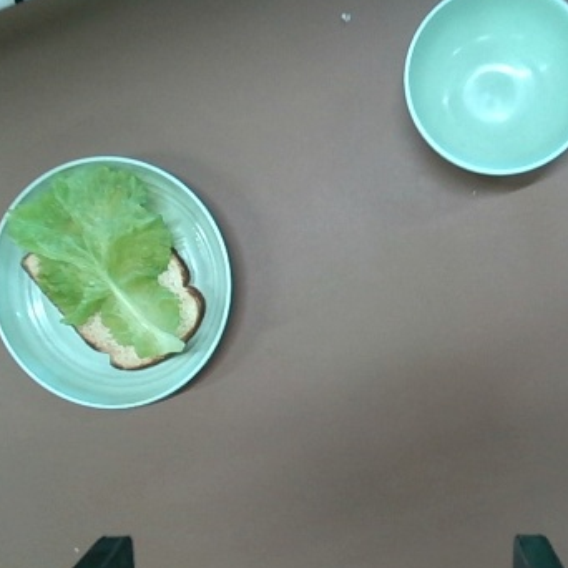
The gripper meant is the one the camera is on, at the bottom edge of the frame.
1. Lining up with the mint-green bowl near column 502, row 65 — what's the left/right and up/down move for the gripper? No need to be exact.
right: 112 mm / up: 214 mm
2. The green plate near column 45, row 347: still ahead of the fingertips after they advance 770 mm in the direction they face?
no
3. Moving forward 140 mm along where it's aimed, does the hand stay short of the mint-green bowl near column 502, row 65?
yes
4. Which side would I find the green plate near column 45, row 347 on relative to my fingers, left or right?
left
